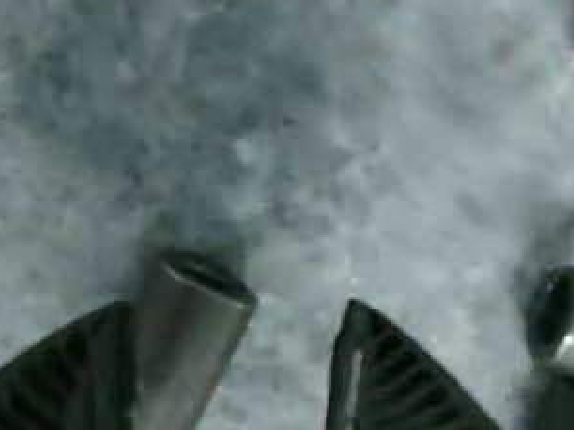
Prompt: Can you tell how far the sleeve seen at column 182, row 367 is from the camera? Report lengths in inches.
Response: 5.2 in

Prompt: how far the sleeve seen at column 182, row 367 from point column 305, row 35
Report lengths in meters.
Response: 0.055 m

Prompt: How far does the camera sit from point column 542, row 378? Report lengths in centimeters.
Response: 14.6 cm

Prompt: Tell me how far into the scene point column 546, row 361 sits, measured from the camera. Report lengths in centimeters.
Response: 13.4 cm

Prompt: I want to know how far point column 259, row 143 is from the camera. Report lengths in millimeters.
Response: 138 mm

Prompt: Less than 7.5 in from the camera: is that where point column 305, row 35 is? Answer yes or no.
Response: yes

